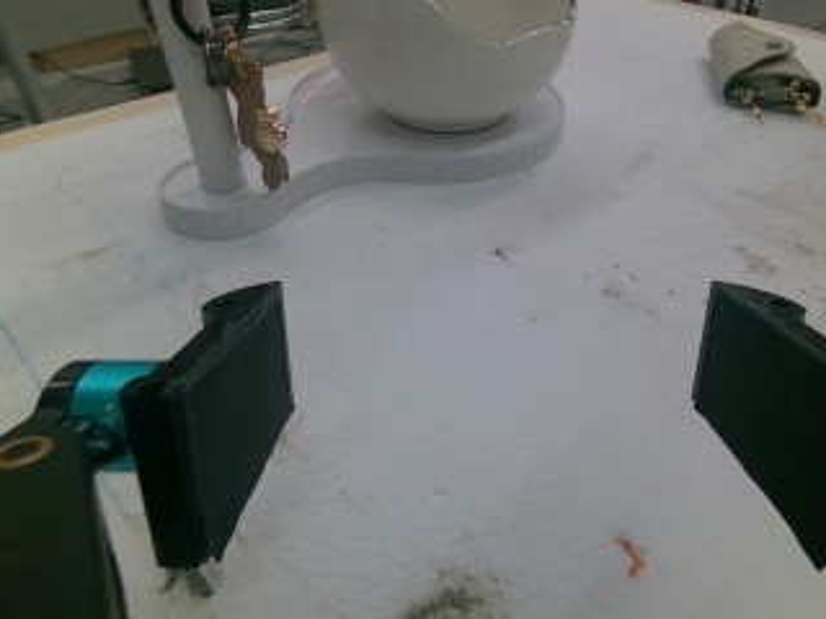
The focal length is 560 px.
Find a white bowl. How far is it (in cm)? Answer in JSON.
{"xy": [445, 60], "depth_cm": 25.9}
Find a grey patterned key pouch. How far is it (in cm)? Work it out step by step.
Pixel: (765, 78)
Endpoints: (713, 55), (819, 96)
Apparent size = √((819 - 713)² + (96 - 55)²) = 114 px
True size ≈ 8.1 cm
Distance = focal length · true size / apparent size = 560 · 8.1 / 114 = 39.8 cm
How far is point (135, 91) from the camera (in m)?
1.919
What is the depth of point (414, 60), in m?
0.260
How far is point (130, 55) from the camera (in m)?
2.076
